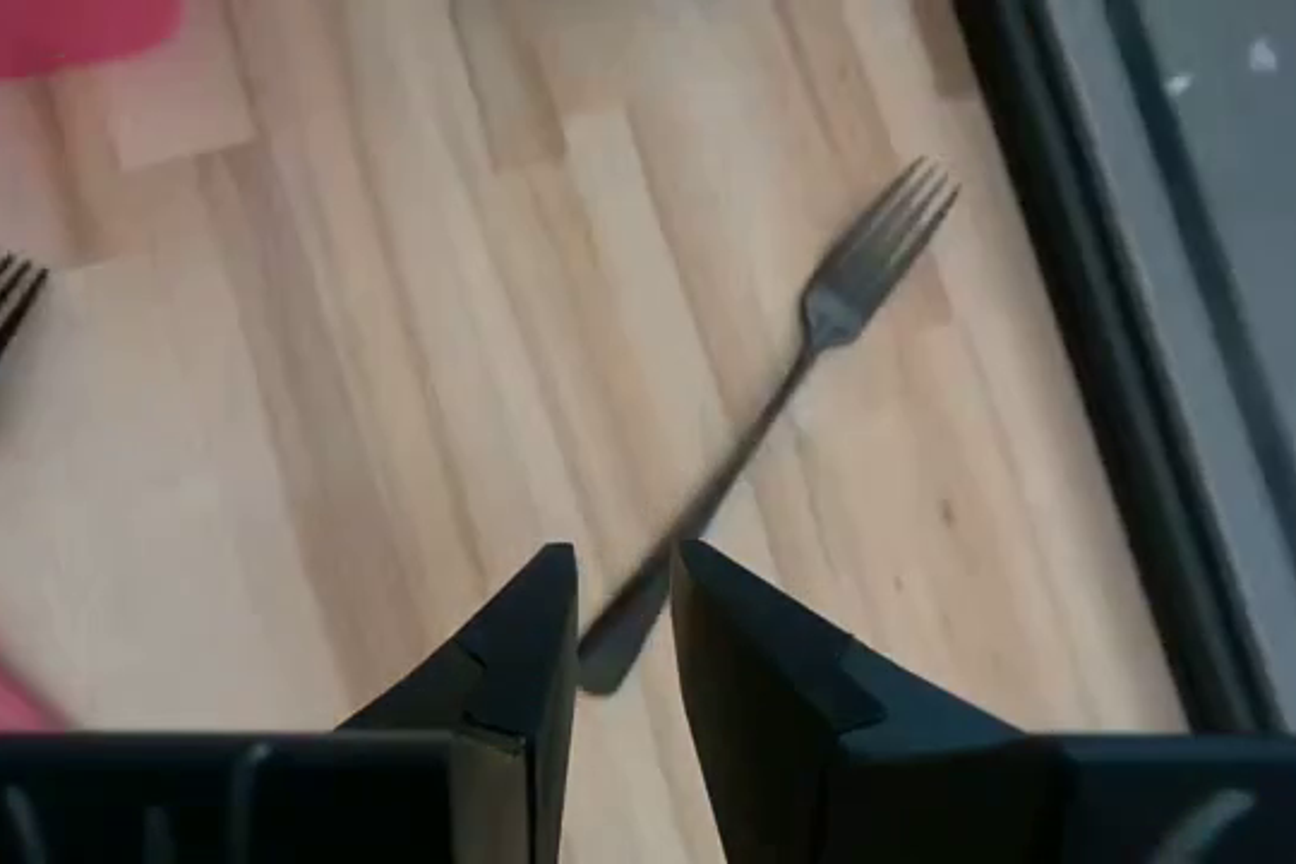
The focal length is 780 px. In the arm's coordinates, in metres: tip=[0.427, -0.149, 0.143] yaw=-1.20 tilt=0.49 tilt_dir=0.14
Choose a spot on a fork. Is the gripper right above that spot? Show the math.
Fork: at (877, 250)
Where the gripper would land: (535, 545)
Error right in the image ≈ 0.117 m
Error up in the image ≈ 0.103 m
Image right, in the arm's axes = (cos(yaw), sin(yaw)) = (cos(-1.20), sin(-1.20)) = (0.362, -0.932)
Image up, in the arm's axes = (-sin(yaw), cos(yaw)) = (0.932, 0.362)
Move = error right × image right + error up × image up = 0.117 × (0.362, -0.932) + 0.103 × (0.932, 0.362) = (0.138, -0.072) m
New position = tip + move = (0.427, -0.149) + (0.138, -0.072) = (0.565, -0.221) m
Length of the move = √(0.138² + (-0.072)²) = 0.156 m
Lined up (within 0.02 m)? 0.156 ≥ 0.02, so no
